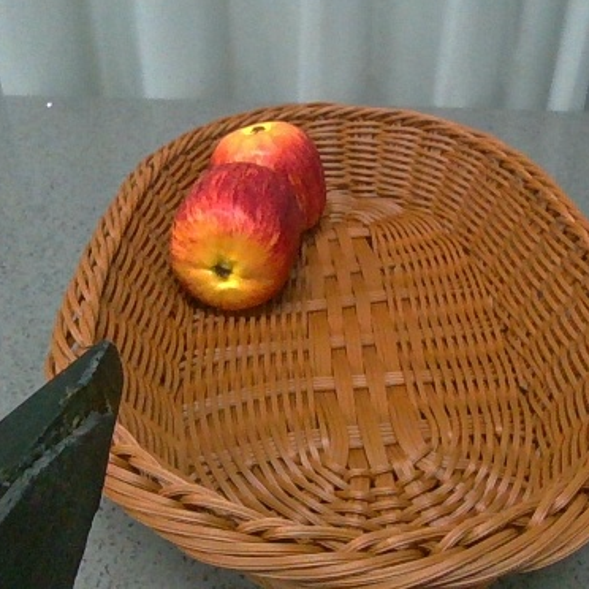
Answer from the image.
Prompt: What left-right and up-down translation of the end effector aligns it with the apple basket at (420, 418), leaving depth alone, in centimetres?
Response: 3.5 centimeters to the right, 14.3 centimeters down

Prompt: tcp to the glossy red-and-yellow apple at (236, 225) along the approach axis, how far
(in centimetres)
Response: 18.1 centimeters

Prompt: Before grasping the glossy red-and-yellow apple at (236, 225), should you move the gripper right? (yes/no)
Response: no

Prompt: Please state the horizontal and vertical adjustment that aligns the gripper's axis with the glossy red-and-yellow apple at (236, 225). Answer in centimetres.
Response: 4.8 centimeters to the left, 8.3 centimeters down

